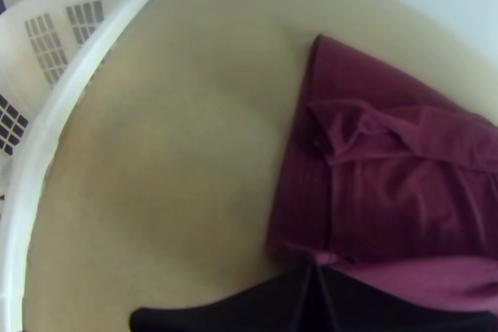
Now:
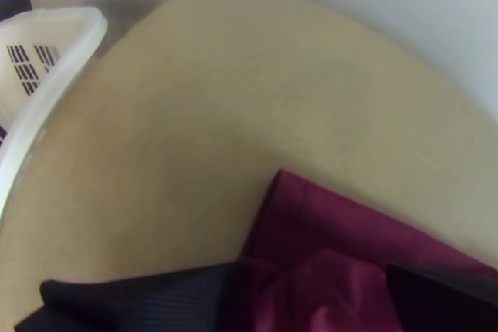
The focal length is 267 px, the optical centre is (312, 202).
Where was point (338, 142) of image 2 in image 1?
[344, 30]
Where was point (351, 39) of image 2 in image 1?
out of view
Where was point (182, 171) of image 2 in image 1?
[253, 39]
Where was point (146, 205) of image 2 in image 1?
[232, 55]
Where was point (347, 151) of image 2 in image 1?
[351, 34]
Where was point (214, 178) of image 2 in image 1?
[275, 42]
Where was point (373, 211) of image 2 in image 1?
[377, 60]
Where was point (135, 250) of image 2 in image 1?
[229, 78]
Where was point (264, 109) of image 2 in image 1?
[294, 13]
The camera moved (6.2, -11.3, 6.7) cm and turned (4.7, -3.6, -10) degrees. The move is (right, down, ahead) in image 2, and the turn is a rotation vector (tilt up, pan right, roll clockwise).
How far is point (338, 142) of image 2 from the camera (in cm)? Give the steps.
Match in image 1: (344, 30)
Lens distortion: too large to triangulate
Estimated depth ≈ 18.7 cm
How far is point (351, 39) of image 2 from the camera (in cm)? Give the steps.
Match in image 1: out of view, so can't triangulate
Estimated depth ≈ 23.4 cm
